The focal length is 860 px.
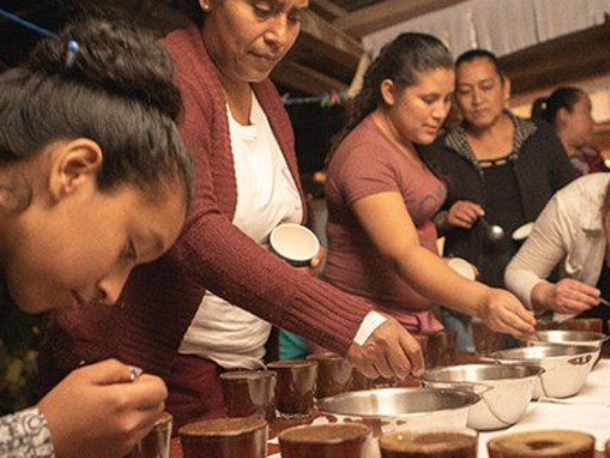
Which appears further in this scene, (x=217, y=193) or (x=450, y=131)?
(x=450, y=131)

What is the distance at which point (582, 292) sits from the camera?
8.32ft

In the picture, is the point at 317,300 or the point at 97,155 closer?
the point at 97,155

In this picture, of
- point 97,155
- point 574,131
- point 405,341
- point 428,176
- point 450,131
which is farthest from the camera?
point 574,131

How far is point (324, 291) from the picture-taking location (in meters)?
1.59

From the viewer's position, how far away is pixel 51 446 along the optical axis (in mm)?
958

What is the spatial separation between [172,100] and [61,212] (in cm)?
29

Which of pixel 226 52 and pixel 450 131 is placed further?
pixel 450 131

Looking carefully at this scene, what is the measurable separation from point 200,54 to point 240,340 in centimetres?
66

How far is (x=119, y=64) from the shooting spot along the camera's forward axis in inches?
48.6

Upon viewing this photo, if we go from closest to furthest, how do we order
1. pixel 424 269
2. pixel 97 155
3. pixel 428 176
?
1. pixel 97 155
2. pixel 424 269
3. pixel 428 176

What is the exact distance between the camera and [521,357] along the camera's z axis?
72.5 inches

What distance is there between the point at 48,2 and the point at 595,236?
8.79 ft

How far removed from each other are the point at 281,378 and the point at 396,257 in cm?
71

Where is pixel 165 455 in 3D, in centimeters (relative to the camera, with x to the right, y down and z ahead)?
(-18, 30, 115)

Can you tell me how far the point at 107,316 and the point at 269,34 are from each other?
730 mm

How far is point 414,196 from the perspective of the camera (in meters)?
2.54

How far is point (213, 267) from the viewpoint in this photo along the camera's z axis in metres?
1.61

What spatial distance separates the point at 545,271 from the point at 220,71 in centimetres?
164

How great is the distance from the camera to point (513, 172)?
11.5ft

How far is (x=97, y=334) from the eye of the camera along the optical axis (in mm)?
1702

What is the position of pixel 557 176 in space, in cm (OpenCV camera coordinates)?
(106, -22, 355)

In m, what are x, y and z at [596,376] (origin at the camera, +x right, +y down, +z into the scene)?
(0.71, 0.36, 2.03)
